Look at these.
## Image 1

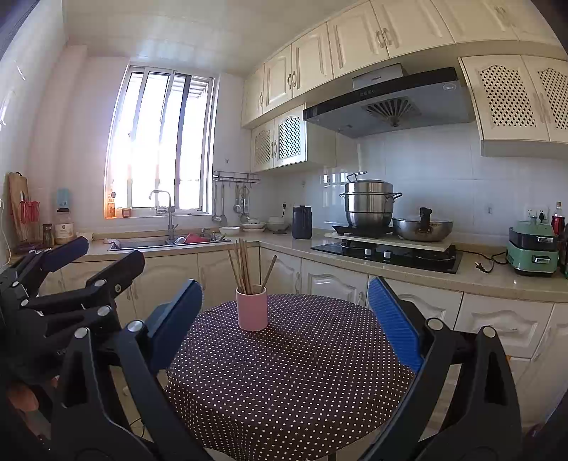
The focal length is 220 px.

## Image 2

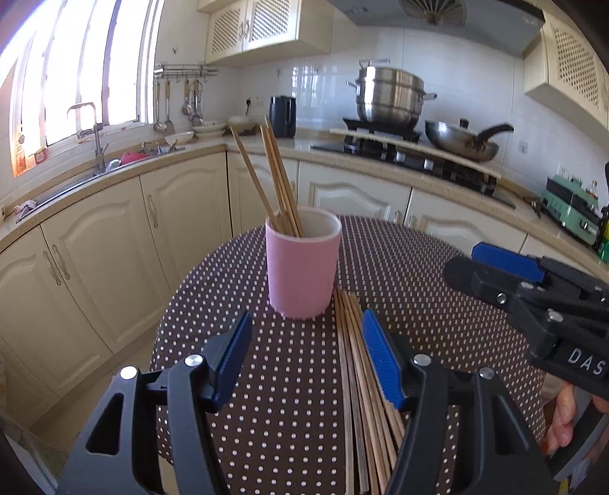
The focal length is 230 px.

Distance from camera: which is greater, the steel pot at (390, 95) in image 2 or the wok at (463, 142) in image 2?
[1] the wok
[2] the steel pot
2
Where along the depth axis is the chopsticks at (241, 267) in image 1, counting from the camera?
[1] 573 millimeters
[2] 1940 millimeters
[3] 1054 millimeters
1
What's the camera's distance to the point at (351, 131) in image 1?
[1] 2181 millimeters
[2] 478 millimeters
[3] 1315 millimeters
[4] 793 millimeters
3
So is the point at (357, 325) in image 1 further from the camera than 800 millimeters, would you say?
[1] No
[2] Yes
1
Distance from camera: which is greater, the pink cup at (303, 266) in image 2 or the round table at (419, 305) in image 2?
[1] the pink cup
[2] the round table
2
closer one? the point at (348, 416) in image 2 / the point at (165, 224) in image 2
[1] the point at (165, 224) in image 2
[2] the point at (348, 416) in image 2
2
